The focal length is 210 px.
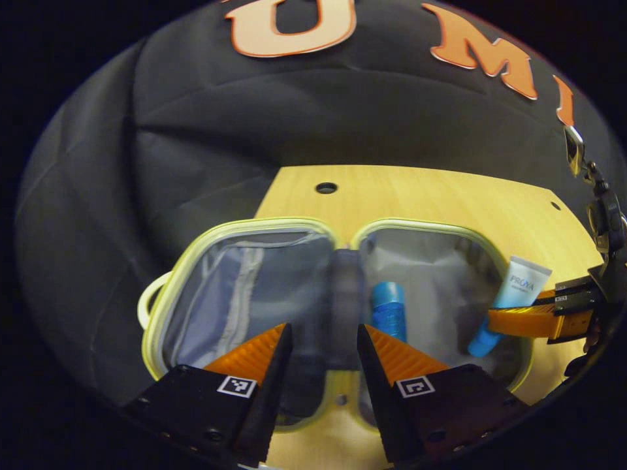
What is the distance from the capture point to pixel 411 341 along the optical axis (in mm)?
224

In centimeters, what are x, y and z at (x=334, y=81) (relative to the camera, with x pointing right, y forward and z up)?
(4.4, 39.6, 44.9)

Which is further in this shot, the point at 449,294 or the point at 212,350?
the point at 449,294

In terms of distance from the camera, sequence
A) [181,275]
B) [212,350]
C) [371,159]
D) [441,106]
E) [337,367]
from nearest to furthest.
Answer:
1. [337,367]
2. [212,350]
3. [181,275]
4. [441,106]
5. [371,159]

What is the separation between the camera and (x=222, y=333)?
0.226 metres

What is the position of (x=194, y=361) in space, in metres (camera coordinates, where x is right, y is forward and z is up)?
(-0.157, 0.190, -0.182)

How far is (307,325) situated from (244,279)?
0.128 meters

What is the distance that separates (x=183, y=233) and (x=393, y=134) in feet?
2.525

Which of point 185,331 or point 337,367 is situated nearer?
point 337,367

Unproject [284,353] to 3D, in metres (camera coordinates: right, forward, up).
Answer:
(-0.017, 0.099, -0.075)

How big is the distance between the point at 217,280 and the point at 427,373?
12.05 inches

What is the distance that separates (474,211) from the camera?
0.488m

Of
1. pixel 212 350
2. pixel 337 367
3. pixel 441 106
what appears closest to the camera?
pixel 337 367

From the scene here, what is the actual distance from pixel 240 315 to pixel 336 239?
182 millimetres

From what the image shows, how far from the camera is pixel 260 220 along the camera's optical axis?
1.116 feet

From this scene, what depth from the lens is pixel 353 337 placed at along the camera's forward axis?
0.177m

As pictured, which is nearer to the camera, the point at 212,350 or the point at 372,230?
the point at 212,350

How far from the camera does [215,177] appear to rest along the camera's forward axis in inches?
24.75

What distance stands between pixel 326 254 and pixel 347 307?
0.110 m

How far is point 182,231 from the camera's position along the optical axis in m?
0.635

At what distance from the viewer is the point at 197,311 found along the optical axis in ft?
0.813

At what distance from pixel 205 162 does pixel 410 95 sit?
65.4 cm

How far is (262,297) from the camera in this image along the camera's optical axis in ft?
0.874
